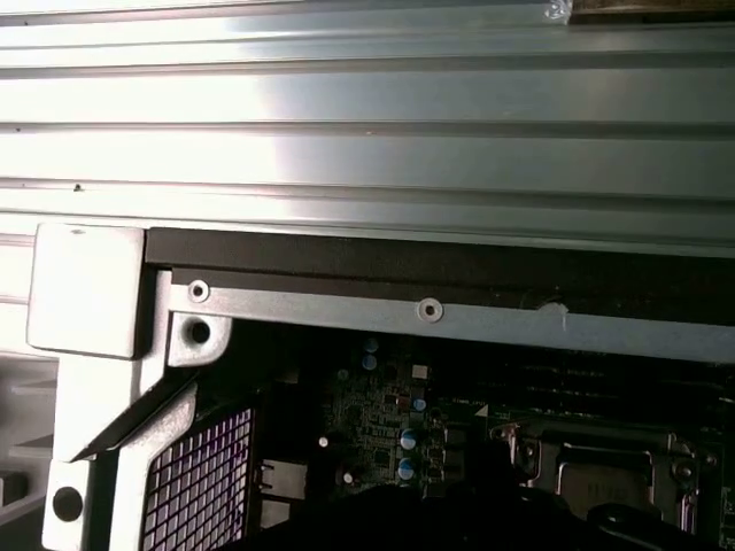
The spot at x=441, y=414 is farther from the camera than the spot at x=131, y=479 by 116 millimetres.
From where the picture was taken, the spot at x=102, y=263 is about 102 millimetres away.
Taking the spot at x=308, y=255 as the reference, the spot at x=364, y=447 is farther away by 145 millimetres.
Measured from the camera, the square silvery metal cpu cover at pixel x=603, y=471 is 209 millimetres away.
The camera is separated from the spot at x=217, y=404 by 147 millimetres.
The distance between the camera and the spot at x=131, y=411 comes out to 106 millimetres.
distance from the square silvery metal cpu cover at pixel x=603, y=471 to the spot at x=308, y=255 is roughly 193 millimetres
